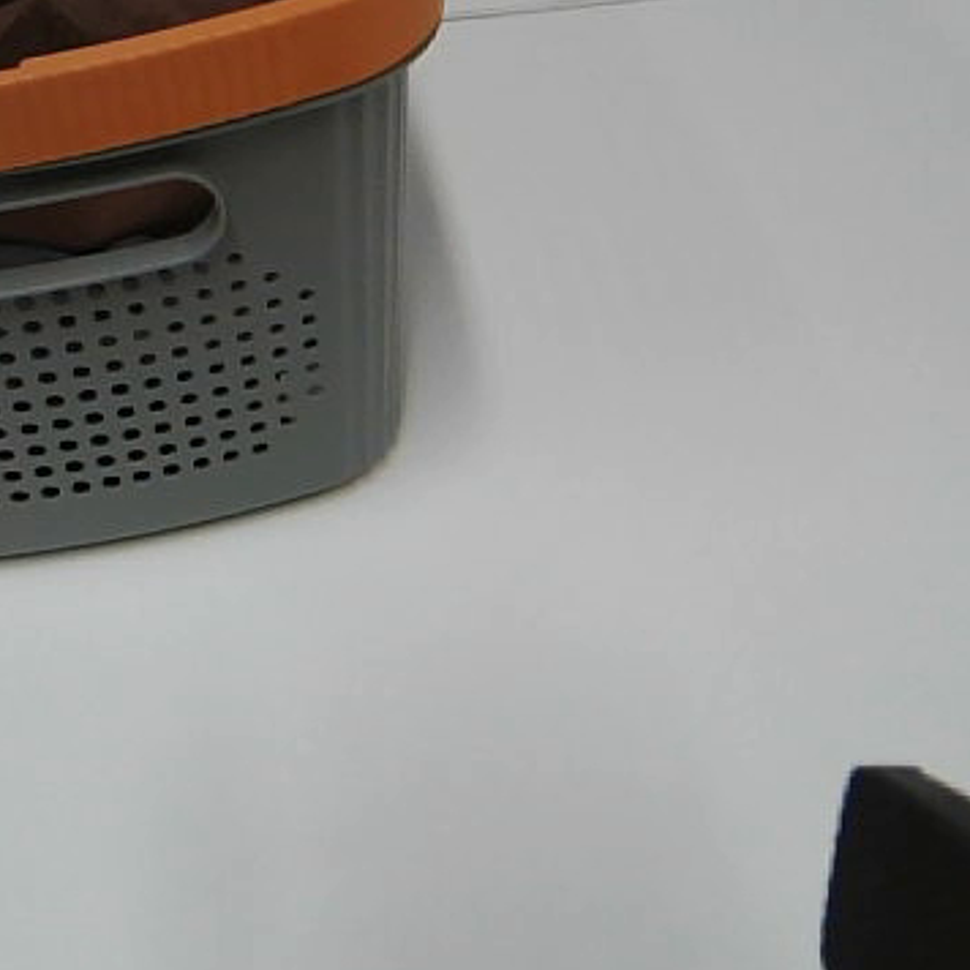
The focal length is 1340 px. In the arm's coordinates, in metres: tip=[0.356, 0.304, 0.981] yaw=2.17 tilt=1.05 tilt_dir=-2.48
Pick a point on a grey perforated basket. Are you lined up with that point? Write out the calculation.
Grey perforated basket: pixel (83, 396)
Spot straight below the gripper: below the image
Error right in the image ~ -0.079 m
Error up in the image ~ 0.246 m
Image right, in the arm's axes = (cos(yaw), sin(yaw)) = (cos(2.17), sin(2.17)) = (-0.564, 0.826)
Image up, in the arm's axes = (-sin(yaw), cos(yaw)) = (-0.826, -0.564)
Move = error right * image right + error up * image up = -0.079 * (-0.564, 0.826) + 0.246 * (-0.826, -0.564) = (-0.159, -0.204) m
New position = tip + move = (0.356, 0.304) + (-0.159, -0.204) = (0.197, 0.100) m
Length of the move = sqrt((-0.159)**2 + (-0.204)**2) = 0.259 m
Lined up (within 0.02 m)? 0.259 >= 0.02, so no
